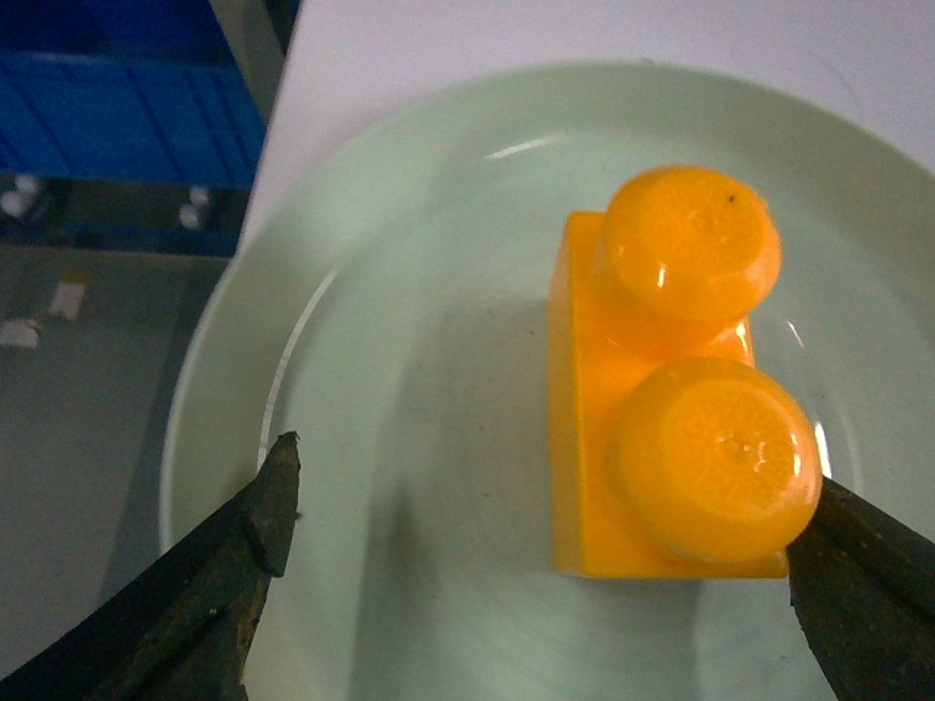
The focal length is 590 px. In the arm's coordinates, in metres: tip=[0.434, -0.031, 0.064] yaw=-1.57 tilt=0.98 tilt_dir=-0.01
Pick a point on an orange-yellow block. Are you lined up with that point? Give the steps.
Orange-yellow block: pixel (693, 478)
Where the gripper would land if it went straight down: (521, 524)
Offset right in the image ≈ 0.018 m
Offset up in the image ≈ -0.005 m (measured in the arm's xy plane; from this camera angle, the point appears above the landing spot)
Image right, in the arm's axes = (cos(yaw), sin(yaw)) = (cos(-1.57), sin(-1.57)) = (0.001, -1.000)
Image up, in the arm's axes = (-sin(yaw), cos(yaw)) = (1.000, 0.001)
Move = offset right * image right + offset up * image up = 0.018 * (0.001, -1.000) + (-0.005) * (1.000, 0.001) = (-0.005, -0.018) m
New position = tip + move = (0.434, -0.031) + (-0.005, -0.018) = (0.429, -0.049) m
Length of the move = sqrt((-0.005)^2 + (-0.018)^2) = 0.019 m
Lined up (within 0.02 m)? 0.019 < 0.02, so yes
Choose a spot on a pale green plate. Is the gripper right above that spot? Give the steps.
Pale green plate: pixel (374, 327)
Where the gripper would land if it went straight down: (521, 524)
Offset right in the image ≈ -0.033 m
Offset up in the image ≈ 0.046 m
Image right, in the arm's axes = (cos(yaw), sin(yaw)) = (cos(-1.57), sin(-1.57)) = (0.001, -1.000)
Image up, in the arm's axes = (-sin(yaw), cos(yaw)) = (1.000, 0.001)
Move = offset right * image right + offset up * image up = -0.033 * (0.001, -1.000) + 0.046 * (1.000, 0.001) = (0.046, 0.033) m
New position = tip + move = (0.434, -0.031) + (0.046, 0.033) = (0.480, 0.002) m
Length of the move = sqrt(0.046^2 + 0.033^2) = 0.057 m
Lined up (within 0.02 m)? 0.057 >= 0.02, so no
